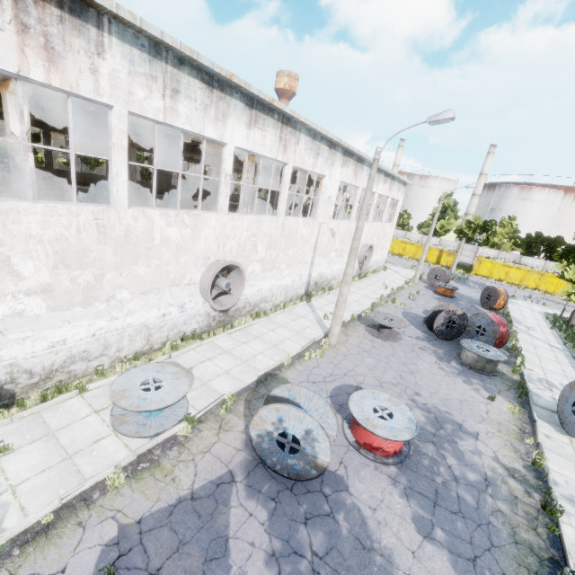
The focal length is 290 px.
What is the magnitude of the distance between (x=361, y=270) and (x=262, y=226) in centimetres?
1701

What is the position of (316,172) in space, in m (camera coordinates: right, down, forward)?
(1.67, -6.61, 16.47)

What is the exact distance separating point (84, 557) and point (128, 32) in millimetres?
11504

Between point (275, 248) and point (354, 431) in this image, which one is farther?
point (275, 248)

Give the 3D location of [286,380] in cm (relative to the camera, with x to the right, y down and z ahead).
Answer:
(-5, 351, 1087)

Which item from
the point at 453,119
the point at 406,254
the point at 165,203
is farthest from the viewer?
the point at 406,254

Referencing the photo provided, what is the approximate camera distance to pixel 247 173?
1623 centimetres

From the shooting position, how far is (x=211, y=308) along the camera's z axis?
12961mm

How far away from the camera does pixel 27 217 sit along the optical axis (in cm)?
687

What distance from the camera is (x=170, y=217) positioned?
9.91 m

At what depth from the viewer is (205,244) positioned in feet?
37.8

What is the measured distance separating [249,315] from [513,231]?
49.3m

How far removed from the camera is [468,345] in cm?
1477

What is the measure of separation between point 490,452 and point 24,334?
14.0 m

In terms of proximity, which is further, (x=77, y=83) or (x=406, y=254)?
(x=406, y=254)

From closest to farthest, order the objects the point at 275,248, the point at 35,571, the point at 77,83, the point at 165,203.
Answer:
the point at 35,571 < the point at 77,83 < the point at 275,248 < the point at 165,203

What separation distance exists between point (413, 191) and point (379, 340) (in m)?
74.8

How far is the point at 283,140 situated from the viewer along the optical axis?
1337cm

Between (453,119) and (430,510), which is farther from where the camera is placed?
(453,119)

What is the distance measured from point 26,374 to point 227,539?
6.86 m

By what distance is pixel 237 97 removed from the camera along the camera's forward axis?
34.8ft

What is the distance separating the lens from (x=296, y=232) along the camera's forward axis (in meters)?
16.7

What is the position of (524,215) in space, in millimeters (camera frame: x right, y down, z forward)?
(54090, -16525, 65688)
